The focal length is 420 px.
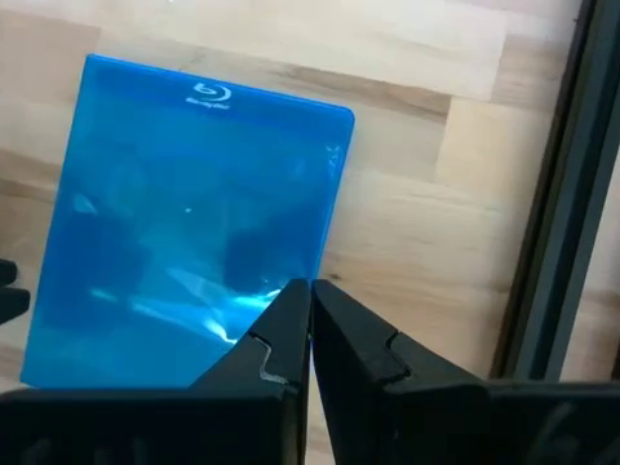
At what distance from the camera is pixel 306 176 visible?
0.198 metres

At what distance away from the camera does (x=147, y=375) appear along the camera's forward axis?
0.206 meters

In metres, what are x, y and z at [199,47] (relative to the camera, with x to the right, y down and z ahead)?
(-0.056, -0.094, 0.208)

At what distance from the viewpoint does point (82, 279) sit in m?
0.204

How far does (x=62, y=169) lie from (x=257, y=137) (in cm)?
10.1

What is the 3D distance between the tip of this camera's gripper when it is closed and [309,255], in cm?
9.1

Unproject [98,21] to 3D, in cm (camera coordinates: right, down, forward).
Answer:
(-11.0, -11.0, 20.8)

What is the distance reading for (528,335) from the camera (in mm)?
192

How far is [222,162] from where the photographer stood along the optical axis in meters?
0.199

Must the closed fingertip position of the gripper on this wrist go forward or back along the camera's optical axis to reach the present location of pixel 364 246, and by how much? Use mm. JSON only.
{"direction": "forward", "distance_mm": 102}

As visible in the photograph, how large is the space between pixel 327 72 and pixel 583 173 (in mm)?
123

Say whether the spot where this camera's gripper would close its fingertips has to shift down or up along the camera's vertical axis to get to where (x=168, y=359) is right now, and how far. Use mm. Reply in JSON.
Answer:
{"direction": "down", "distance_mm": 46}

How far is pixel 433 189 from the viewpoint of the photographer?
0.688 ft

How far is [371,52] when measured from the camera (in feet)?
0.680

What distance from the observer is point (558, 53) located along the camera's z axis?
206mm

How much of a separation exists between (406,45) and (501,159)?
0.236 feet

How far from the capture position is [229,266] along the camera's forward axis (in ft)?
0.663

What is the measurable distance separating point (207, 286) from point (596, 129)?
0.189 meters

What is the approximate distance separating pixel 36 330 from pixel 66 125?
4.23 inches

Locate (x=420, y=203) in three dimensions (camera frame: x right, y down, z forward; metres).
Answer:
(0.053, -0.014, 0.210)

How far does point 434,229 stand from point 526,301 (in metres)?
0.051

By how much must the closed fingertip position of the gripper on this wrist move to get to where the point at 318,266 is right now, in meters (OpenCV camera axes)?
(0.002, -0.002, 0.093)
